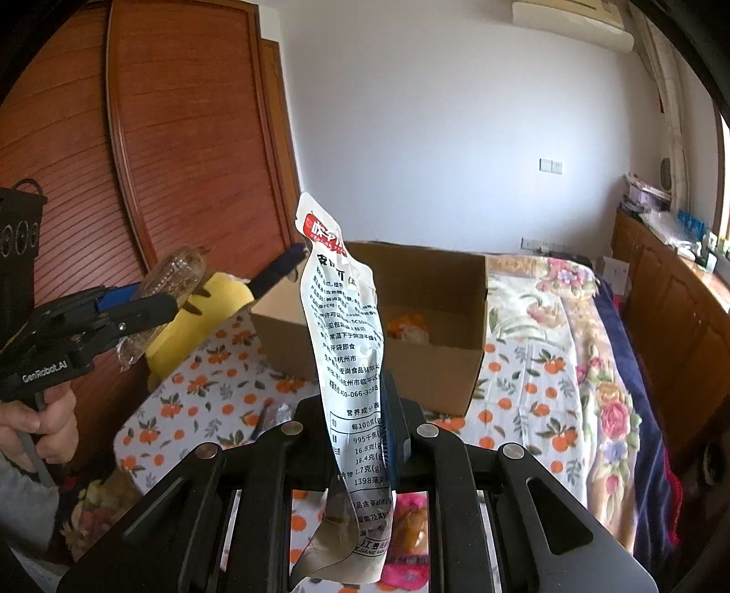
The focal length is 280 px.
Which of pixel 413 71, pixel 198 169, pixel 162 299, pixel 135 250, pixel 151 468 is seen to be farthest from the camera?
pixel 413 71

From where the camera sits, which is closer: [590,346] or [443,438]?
[443,438]

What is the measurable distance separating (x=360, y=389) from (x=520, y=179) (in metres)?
2.028

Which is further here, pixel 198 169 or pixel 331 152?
pixel 331 152

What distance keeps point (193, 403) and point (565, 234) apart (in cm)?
225.0

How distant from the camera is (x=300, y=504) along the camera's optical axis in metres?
0.251

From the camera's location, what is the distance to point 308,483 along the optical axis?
0.064m

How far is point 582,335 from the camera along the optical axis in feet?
2.351

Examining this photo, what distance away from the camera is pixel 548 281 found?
3.296 ft

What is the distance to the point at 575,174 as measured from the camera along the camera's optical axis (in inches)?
52.41

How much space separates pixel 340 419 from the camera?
79 millimetres

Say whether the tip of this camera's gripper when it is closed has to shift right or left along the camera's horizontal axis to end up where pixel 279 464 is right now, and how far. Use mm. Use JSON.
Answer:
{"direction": "left", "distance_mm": 21}

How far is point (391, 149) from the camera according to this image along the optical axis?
1792 mm

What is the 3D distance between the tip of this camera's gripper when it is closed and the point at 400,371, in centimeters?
19.7

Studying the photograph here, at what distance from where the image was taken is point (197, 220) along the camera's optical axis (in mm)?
835

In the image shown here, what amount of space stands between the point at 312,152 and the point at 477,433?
2244 millimetres

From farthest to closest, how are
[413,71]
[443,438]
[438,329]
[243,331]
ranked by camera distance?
[413,71]
[243,331]
[438,329]
[443,438]

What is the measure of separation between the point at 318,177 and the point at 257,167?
1.167 metres

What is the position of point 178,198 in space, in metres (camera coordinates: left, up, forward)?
(0.588, 0.341, 0.741)

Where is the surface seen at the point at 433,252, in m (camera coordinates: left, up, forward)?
(-0.129, 0.085, 0.460)

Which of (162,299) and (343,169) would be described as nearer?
(162,299)

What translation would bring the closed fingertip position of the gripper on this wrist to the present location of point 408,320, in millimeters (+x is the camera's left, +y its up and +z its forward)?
(-86, 4, 349)

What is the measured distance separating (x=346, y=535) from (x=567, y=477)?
0.319 metres

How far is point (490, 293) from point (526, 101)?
4.614 ft

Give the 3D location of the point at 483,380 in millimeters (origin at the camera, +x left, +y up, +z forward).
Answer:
(-184, -115, 371)

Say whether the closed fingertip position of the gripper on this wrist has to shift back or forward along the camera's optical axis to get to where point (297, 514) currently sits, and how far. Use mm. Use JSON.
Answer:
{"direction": "forward", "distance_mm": 111}

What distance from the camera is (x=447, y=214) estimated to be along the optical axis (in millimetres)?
1913
